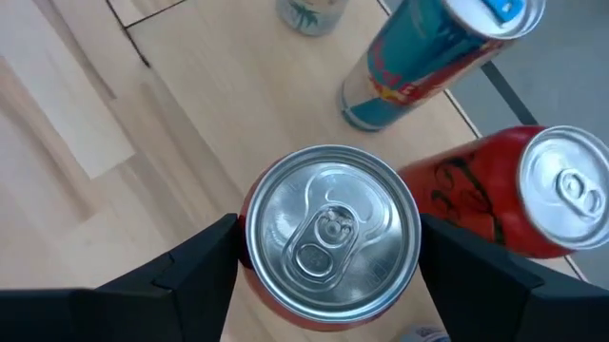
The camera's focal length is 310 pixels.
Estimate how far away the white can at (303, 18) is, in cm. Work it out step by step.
Real span ≈ 4.7 cm
Opposite edges: (281, 18), (340, 18)
Span in pixels = 340 − 281 = 59 px
Depth = focal length × real span / span in pixels = 310 × 4.7 / 59 = 24.7 cm
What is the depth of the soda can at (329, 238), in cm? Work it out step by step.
Real span ≈ 5.5 cm
Opposite edges: (245, 238), (420, 238)
Span in pixels = 420 − 245 = 175 px
Depth = focal length × real span / span in pixels = 310 × 5.5 / 175 = 9.7 cm
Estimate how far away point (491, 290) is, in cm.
6.9
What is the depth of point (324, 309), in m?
0.090
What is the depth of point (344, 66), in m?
0.260
